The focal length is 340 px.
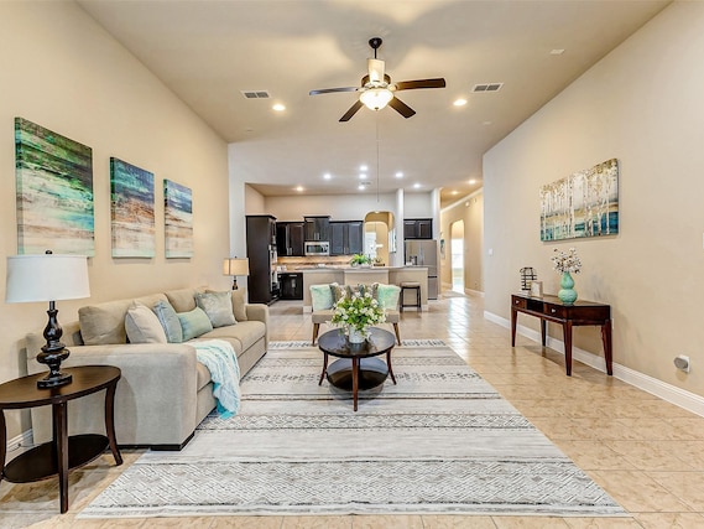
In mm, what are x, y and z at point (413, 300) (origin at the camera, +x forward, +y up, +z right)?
(7898, -836, 1429)

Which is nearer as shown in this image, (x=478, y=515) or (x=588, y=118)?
(x=478, y=515)

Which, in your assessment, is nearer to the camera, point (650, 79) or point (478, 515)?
point (478, 515)

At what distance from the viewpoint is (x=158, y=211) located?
3591mm

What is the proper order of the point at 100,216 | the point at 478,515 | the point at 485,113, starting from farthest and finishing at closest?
the point at 485,113 > the point at 100,216 > the point at 478,515

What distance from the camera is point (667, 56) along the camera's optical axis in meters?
2.74

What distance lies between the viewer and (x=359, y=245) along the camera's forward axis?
986 cm

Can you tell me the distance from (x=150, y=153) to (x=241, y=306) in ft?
6.27

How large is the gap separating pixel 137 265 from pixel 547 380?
13.3ft

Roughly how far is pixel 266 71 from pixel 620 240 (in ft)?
12.7

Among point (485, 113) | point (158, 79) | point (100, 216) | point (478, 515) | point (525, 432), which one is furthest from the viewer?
point (485, 113)

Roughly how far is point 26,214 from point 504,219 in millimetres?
5764

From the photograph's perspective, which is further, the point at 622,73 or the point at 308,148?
the point at 308,148

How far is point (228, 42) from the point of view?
2.99 meters

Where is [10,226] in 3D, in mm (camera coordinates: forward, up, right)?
(2028, 234, -2088)

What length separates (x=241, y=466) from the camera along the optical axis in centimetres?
196

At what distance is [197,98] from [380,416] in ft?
13.2

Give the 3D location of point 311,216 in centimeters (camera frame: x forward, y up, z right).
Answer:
(1002, 143, -123)

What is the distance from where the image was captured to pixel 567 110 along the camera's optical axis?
13.0 feet

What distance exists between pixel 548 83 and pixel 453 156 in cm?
272

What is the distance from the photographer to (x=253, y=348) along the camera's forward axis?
142 inches

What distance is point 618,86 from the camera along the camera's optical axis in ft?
10.6

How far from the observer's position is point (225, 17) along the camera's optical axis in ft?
8.83
